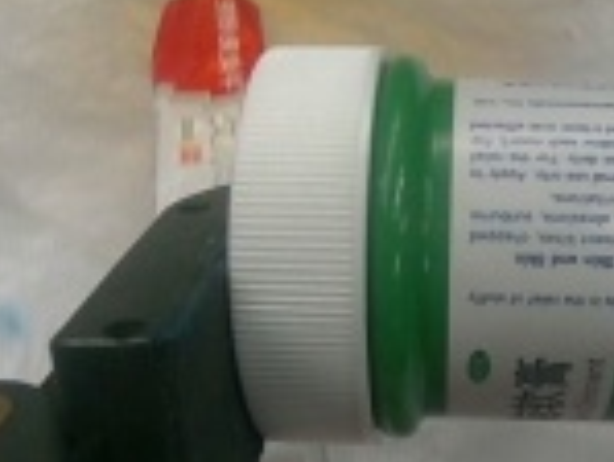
1. Tell me how far into the scene the surface at x=199, y=315 sits, measured from the camera. In centimetres, please. A rough figure will do.
~7 centimeters
2. Estimate the true distance between the surface at x=484, y=319 and the surface at x=138, y=398. In centimetres, please. A rough figure will do.
~3 centimeters
3. Say the depth of the surface at x=484, y=319. In centimetres, please. A rough figure will do.
~7 centimeters
4. Nearer to camera: the surface at x=282, y=233, or the surface at x=51, y=146?
The surface at x=282, y=233
5. How far does the camera sit from the surface at x=138, y=398? In centimetres, please. A rough figure will do.
~6 centimeters
6. Please compute the straight-line distance between the surface at x=199, y=315 and the surface at x=22, y=76. In centimetres, please. A rough figure will do.
~15 centimeters
